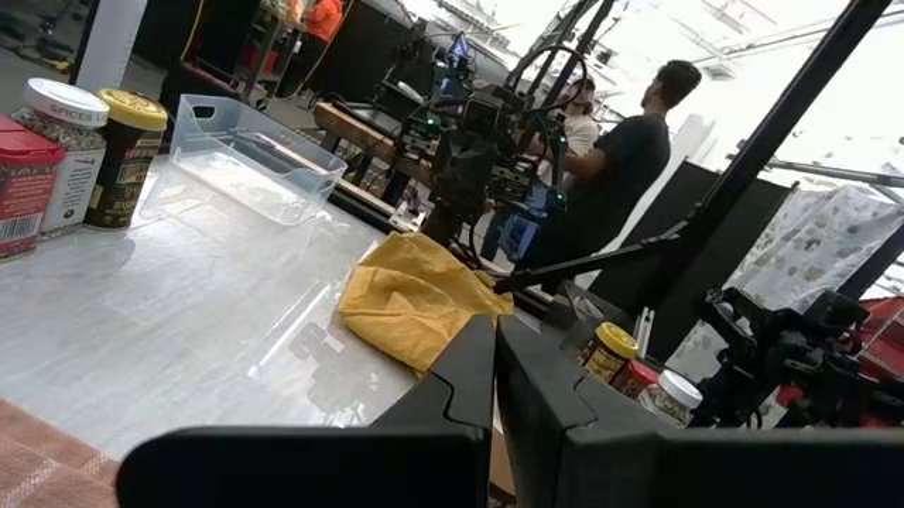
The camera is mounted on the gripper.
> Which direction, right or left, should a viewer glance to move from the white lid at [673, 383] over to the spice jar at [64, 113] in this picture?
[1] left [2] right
[1] left
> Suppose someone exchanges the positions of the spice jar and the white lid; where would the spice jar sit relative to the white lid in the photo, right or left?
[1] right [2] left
[1] right
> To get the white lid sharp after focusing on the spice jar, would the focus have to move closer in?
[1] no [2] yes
[1] no
